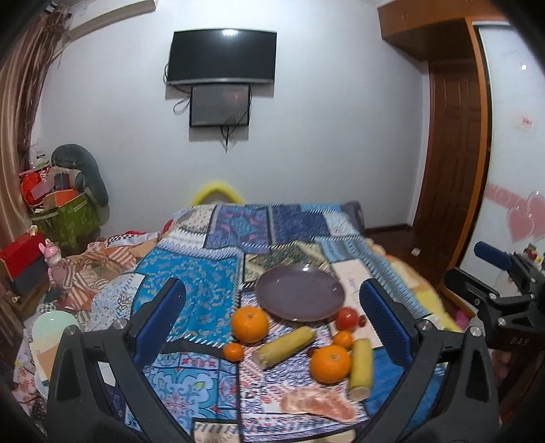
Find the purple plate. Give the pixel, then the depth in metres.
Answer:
(300,293), 0.438 metres

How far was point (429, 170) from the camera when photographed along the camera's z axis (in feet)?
5.631

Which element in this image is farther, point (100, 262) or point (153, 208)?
point (153, 208)

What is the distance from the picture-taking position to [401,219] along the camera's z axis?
2089mm

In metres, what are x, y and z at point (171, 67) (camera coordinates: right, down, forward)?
(-0.654, -0.981, 0.971)

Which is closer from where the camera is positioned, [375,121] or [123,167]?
[123,167]

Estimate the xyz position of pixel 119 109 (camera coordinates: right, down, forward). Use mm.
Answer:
(-1077, -773, 1023)

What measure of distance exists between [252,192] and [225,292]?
3.837 feet

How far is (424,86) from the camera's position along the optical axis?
1482 millimetres

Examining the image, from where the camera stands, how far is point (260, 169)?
148.0 centimetres

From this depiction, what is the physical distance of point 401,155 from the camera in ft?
5.739

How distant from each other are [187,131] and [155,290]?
1.200 meters

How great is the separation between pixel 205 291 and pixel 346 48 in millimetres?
1924

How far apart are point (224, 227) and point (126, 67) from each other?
144.0 centimetres

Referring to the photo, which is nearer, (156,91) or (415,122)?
(156,91)

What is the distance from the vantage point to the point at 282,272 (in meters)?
0.497

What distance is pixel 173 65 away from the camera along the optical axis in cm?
96.9

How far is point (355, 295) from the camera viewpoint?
0.433 m
